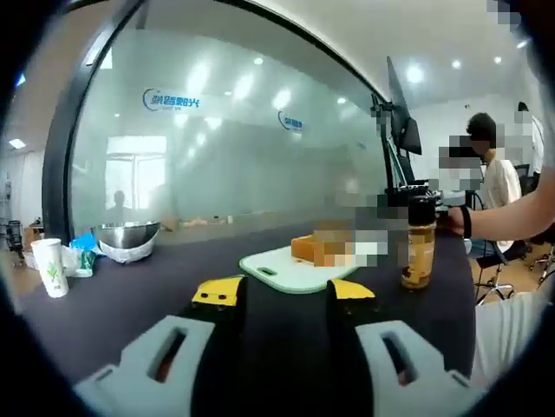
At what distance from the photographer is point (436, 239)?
303 mm

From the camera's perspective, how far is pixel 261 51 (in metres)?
0.824

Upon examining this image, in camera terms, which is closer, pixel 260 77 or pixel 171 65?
pixel 171 65

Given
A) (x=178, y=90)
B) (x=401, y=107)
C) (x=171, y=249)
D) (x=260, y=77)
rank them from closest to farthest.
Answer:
(x=171, y=249), (x=178, y=90), (x=401, y=107), (x=260, y=77)

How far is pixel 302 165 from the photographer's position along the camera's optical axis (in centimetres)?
99.5

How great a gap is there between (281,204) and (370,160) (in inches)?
48.76

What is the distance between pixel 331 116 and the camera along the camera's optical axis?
1231mm

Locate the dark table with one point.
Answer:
(130, 295)

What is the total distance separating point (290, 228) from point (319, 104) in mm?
914

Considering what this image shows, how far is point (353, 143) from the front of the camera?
1425 millimetres

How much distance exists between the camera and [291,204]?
0.935 meters

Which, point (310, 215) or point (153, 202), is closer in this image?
point (153, 202)

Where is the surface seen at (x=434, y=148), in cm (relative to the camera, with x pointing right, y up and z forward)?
(275.5, 95.8, 237.7)

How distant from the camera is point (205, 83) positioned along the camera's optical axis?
0.627 meters

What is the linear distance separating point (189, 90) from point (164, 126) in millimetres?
193

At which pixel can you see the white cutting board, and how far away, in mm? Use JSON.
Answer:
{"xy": [295, 271], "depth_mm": 274}

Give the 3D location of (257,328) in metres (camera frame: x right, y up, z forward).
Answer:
(-0.024, -0.118, 0.140)

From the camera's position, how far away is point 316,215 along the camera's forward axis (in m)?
1.063

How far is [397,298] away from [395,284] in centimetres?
3.6
